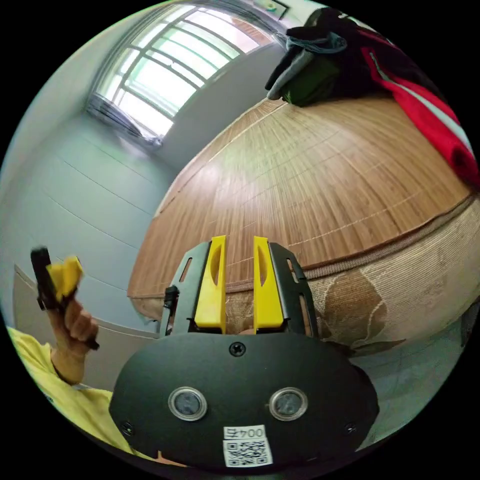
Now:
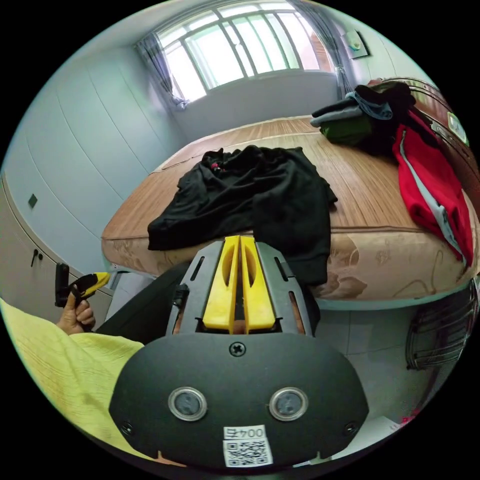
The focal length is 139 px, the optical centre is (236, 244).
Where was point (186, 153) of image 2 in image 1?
[176, 185]
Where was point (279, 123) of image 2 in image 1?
[247, 116]
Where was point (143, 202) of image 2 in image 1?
[148, 247]
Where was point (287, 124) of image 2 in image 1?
[254, 112]
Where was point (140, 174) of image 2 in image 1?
[147, 221]
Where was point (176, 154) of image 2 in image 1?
[169, 190]
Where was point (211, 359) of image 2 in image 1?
on the gripper
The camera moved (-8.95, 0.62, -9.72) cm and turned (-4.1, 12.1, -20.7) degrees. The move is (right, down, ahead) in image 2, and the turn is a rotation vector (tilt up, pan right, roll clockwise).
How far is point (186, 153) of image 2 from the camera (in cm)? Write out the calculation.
In image 1: (176, 185)
Lens distortion: too large to triangulate
Depth: about 122.9 cm
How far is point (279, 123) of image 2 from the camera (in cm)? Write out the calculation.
In image 1: (247, 116)
Lens distortion: too large to triangulate
Depth: about 105.0 cm
